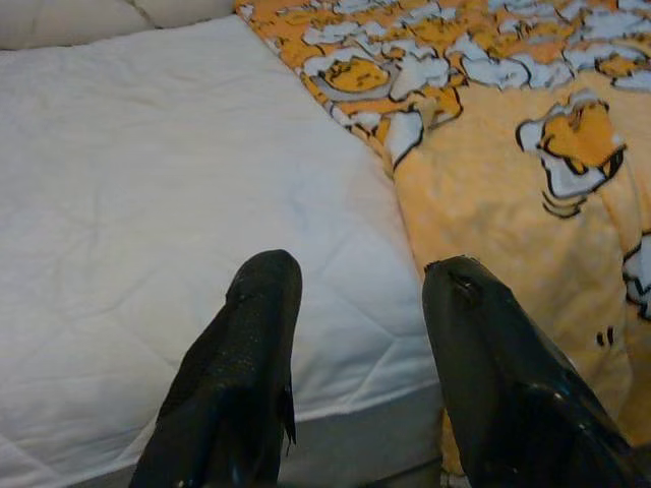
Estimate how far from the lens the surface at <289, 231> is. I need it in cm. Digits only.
43.5
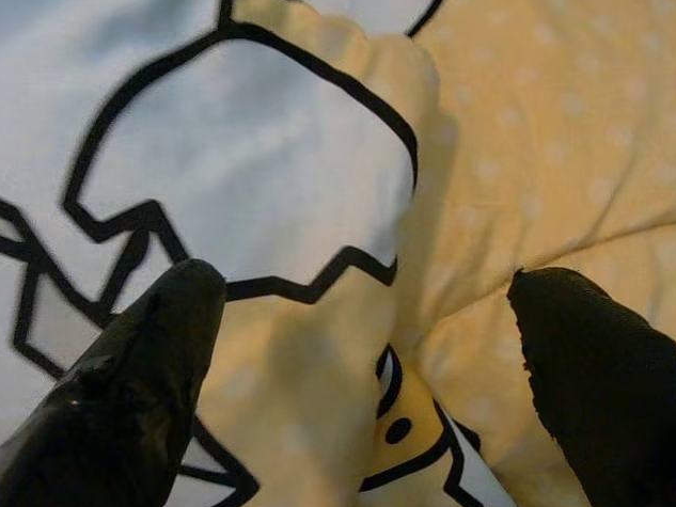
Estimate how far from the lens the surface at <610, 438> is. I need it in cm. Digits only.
6.9
